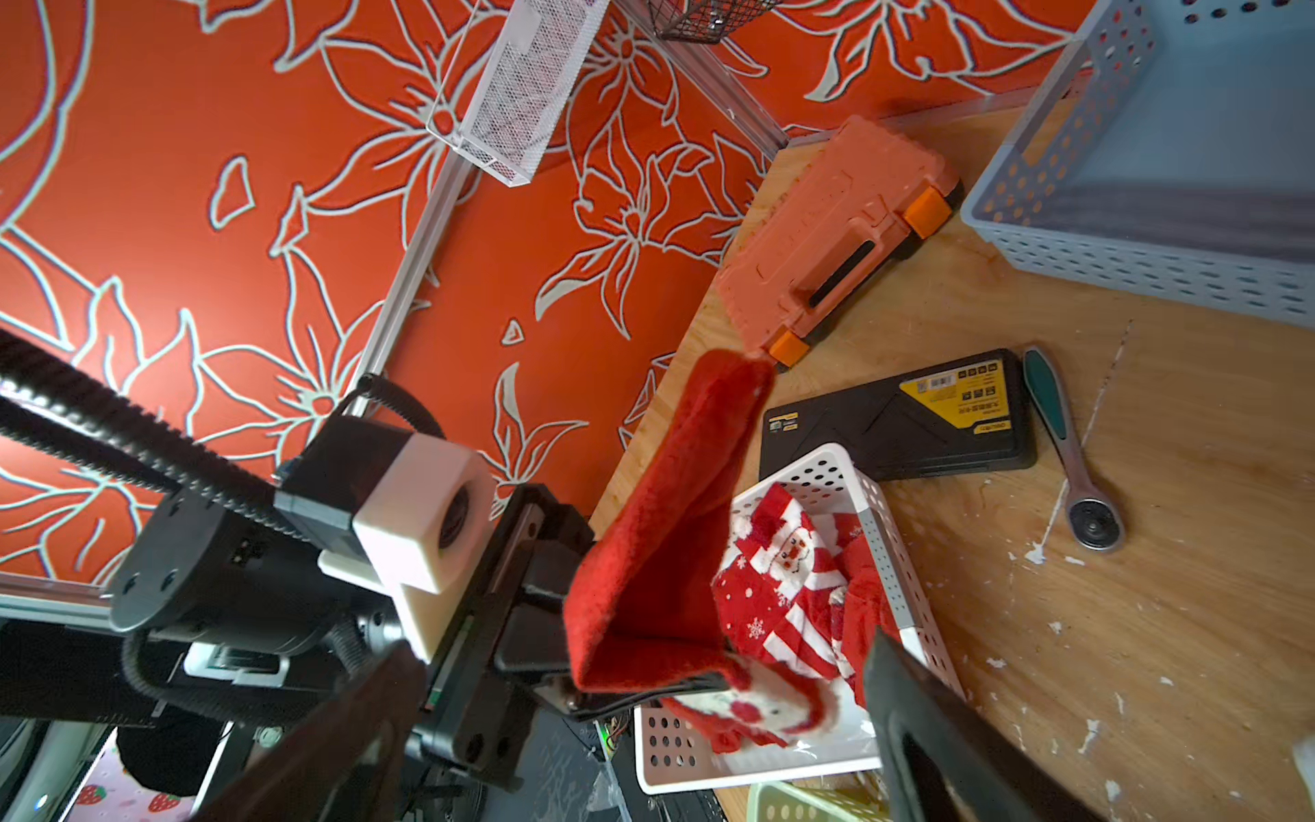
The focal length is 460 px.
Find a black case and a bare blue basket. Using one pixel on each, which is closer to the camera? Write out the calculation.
Black case: pixel (901, 443), depth ~ 41.0 cm
Bare blue basket: pixel (1161, 201), depth ~ 34.0 cm
Comparison: 34.0 < 41.0
Closer: bare blue basket
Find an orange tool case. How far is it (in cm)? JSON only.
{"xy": [874, 195], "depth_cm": 49.3}
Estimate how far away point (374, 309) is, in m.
0.651
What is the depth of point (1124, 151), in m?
0.370
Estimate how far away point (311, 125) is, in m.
0.564
